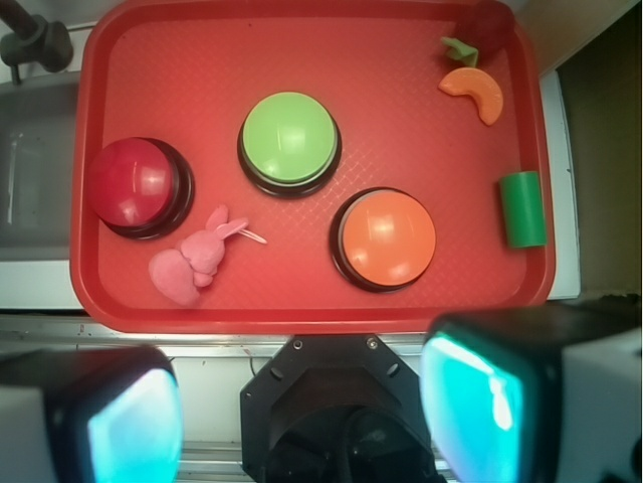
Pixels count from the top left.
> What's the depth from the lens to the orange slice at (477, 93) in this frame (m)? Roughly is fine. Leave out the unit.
0.28
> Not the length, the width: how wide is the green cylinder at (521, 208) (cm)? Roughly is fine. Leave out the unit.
3
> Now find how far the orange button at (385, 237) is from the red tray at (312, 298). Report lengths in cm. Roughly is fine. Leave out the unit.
8
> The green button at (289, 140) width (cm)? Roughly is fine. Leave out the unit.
8
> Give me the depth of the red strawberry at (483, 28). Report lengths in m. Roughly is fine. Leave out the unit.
0.26
